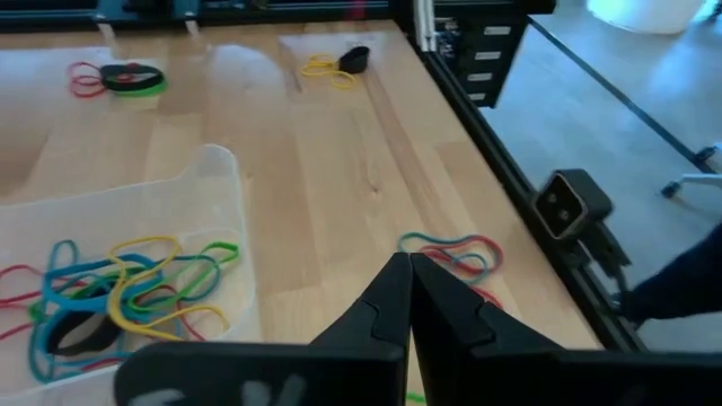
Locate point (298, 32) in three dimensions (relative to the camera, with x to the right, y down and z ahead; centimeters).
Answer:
(-9.6, -25.5, 52.9)

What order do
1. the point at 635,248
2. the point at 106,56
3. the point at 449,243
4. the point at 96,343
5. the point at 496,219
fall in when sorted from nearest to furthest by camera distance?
the point at 96,343 < the point at 449,243 < the point at 496,219 < the point at 106,56 < the point at 635,248

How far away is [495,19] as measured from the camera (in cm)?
61.1

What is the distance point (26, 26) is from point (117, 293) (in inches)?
18.88

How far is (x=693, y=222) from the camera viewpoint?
140.1 cm

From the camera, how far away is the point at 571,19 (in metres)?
2.66

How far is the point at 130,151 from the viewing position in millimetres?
348

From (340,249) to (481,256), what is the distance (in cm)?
11.5

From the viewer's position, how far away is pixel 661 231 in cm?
136.0

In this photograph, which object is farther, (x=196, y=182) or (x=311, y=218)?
(x=311, y=218)

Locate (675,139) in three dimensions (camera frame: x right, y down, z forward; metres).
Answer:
(1.510, -0.330, 1.756)

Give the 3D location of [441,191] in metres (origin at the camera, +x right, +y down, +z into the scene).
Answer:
(0.073, -0.015, 0.343)

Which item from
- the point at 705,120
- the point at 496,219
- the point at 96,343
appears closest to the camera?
the point at 96,343

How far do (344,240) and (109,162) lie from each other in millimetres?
234

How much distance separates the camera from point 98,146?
1.150ft

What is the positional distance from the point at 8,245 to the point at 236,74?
28.3 cm

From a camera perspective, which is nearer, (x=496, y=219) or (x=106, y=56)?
(x=496, y=219)

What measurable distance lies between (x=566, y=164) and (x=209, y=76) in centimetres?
155.7

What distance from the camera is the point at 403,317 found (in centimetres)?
6.7

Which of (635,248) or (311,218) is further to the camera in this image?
(635,248)

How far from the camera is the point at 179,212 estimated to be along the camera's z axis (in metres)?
0.29

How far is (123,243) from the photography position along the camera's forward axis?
0.917 feet

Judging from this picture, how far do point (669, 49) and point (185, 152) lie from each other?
3221 mm
